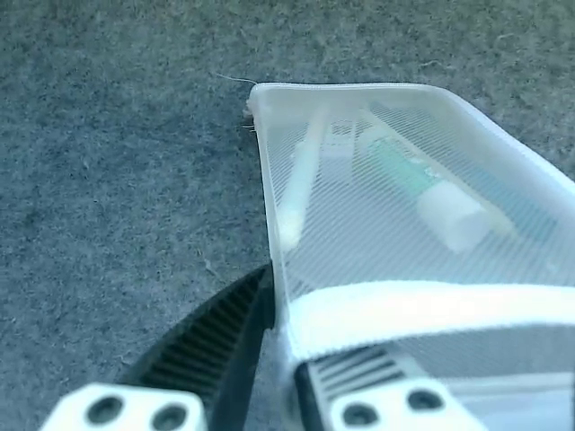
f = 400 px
[request] How far away does pixel (84, 120) sit from the point where this was shot? [centimeters]
[reply] 28.9 cm.
[request] Looking at this photo, what's the depth of pixel (195, 153)? [centimeters]
[reply] 28.0 cm.
[request] Can you tell how far pixel (370, 374) is from the camera? [centimeters]
[reply] 8.7 cm.
[request] Tell me the distance from the camera to pixel (459, 71). [centimeters]
[reply] 27.6 cm.
[request] From pixel (195, 153), how far is pixel (116, 47)? [centimeters]
[reply] 10.0 cm.
[request] How far away from the viewer does pixel (20, 241) sit? [centimeters]
[reply] 28.0 cm.
[request] depth from camera for pixel (194, 187)
[centimeters]
[reply] 27.8 cm.
[request] Pixel (370, 374) is how far from pixel (194, 187)? [centimeters]
[reply] 21.4 cm.
